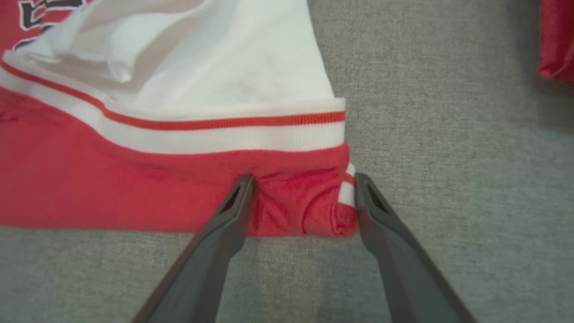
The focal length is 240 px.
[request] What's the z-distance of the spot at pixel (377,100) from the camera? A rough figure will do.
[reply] about 4 in
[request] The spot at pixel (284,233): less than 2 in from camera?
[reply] no
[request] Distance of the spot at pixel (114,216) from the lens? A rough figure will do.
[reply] about 4 in
